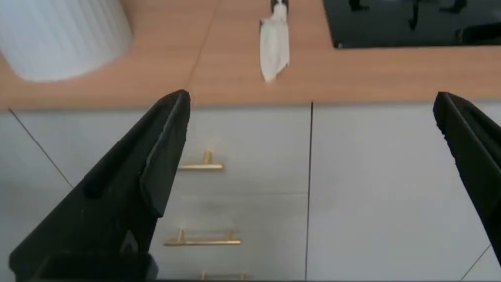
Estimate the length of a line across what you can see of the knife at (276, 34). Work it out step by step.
Physical size ~ 4.3 cm
Edges: (259, 34), (289, 34)
Size in pixels = 289 - 259 = 30 px
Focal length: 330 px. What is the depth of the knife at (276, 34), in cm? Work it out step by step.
Depth = focal length * physical size / size in pixels = 330 * 4.3 / 30 = 47.3 cm
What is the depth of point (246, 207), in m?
0.613
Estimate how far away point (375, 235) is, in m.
0.732
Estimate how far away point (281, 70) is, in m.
0.416
